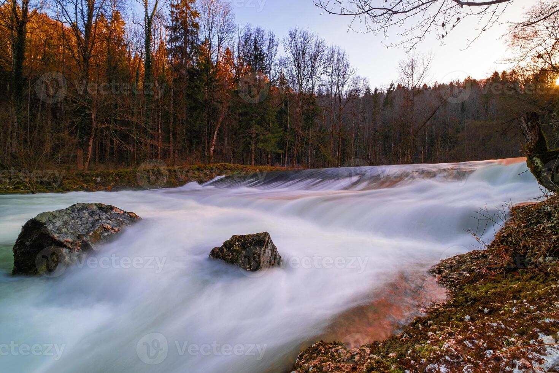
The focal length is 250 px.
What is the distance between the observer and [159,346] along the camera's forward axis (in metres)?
2.25

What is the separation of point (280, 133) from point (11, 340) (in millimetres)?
24640

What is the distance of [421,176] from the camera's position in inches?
338

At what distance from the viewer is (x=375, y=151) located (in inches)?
1854

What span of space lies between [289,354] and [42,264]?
11.0 ft

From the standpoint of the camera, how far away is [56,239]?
3242 mm

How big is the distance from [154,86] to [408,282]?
21.5 m

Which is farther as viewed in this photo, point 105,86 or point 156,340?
point 105,86

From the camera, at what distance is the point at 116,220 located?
4273mm

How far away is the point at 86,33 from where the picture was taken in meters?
12.9

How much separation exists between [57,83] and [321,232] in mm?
15323

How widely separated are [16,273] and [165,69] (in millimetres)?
27293

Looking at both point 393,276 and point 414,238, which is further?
point 414,238

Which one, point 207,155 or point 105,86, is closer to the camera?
point 105,86

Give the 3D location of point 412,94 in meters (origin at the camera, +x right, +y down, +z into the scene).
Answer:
(13.02, -8.99, 24.16)

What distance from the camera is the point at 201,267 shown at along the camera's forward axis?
338 centimetres

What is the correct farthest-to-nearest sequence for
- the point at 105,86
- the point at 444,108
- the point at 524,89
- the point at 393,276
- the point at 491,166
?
the point at 444,108, the point at 105,86, the point at 524,89, the point at 491,166, the point at 393,276

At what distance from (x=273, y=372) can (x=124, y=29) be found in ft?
104

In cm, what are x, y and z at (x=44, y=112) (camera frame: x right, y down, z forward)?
(-1794, -568, 1878)

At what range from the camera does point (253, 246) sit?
124 inches

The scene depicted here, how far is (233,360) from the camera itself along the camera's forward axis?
200 cm

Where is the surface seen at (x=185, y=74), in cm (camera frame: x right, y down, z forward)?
(-851, -1017, 2233)

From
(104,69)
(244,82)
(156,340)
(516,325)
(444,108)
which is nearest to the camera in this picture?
(516,325)
